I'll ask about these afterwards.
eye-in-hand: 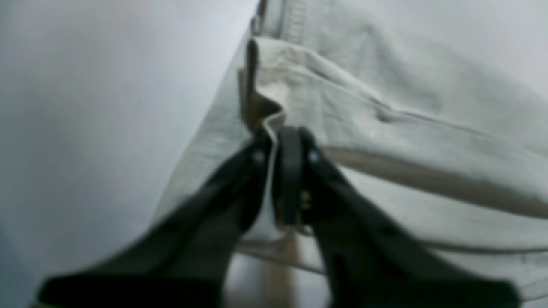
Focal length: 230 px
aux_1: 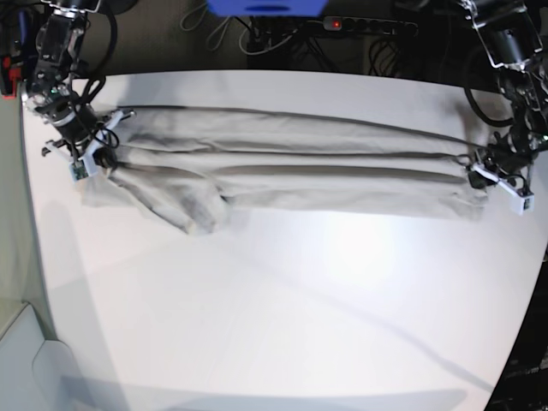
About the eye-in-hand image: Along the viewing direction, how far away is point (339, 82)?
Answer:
I'd estimate 128 millimeters.
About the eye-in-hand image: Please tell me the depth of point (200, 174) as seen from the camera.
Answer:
About 114 millimeters.
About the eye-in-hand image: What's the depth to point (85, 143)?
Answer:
Its depth is about 108 millimeters.
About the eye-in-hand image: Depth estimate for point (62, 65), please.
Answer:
Around 104 millimeters.
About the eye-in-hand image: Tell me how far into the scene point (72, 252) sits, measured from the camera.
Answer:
I'd say 108 millimeters.
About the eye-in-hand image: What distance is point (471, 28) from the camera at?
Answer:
I'd say 149 millimeters.
